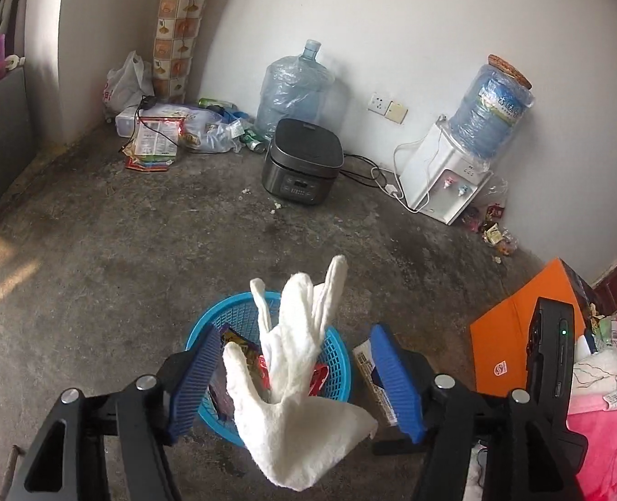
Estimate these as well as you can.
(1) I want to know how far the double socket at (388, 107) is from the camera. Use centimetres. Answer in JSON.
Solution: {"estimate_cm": 110.7}
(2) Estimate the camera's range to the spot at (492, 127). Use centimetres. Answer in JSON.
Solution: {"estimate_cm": 84.7}
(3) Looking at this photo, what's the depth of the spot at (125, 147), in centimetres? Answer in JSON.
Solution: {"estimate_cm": 82.1}
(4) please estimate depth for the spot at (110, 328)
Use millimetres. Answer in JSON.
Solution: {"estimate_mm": 485}
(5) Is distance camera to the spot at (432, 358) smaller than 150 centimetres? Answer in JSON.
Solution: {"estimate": true}
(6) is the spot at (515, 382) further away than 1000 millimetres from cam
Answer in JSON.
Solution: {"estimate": false}
